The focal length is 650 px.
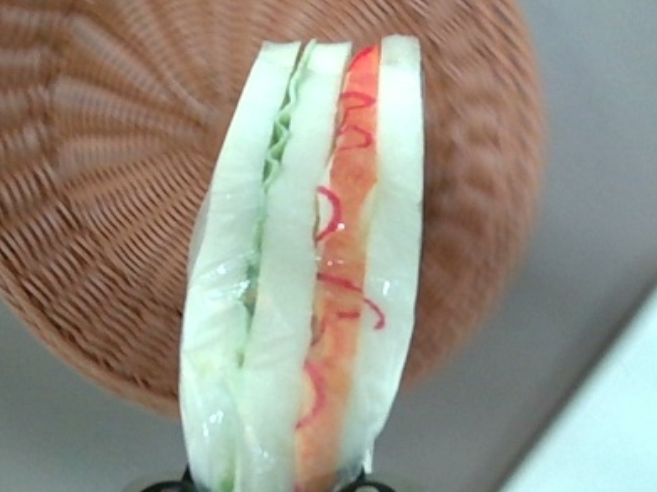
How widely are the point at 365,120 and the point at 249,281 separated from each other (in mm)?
49

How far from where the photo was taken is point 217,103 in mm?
339

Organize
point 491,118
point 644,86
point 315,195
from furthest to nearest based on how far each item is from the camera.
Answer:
point 644,86
point 491,118
point 315,195

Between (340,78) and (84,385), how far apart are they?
32.4cm

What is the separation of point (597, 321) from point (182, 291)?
9.10 inches

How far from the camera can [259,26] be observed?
0.324m

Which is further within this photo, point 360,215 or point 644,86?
point 644,86

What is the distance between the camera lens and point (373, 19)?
31.4 cm

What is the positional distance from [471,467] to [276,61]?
0.301m

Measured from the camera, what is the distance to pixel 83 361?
34.5 centimetres

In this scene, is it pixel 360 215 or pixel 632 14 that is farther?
pixel 632 14

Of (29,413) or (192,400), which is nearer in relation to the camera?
(192,400)

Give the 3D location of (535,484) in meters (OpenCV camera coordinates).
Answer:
(0.122, 0.141, 0.385)

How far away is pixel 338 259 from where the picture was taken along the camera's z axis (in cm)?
13.8

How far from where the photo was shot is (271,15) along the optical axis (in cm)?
32.2

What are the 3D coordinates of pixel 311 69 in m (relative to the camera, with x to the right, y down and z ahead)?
(-0.004, -0.046, 0.167)

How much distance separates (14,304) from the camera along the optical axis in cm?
34.3

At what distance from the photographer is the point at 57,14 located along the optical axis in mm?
332

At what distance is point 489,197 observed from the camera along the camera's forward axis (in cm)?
29.7

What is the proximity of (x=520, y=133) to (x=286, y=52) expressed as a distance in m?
0.142

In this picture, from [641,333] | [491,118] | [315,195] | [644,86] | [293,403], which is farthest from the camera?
[641,333]

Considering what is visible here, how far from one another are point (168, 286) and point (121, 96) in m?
0.108

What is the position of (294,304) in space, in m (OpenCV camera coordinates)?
(-0.007, 0.012, 0.134)
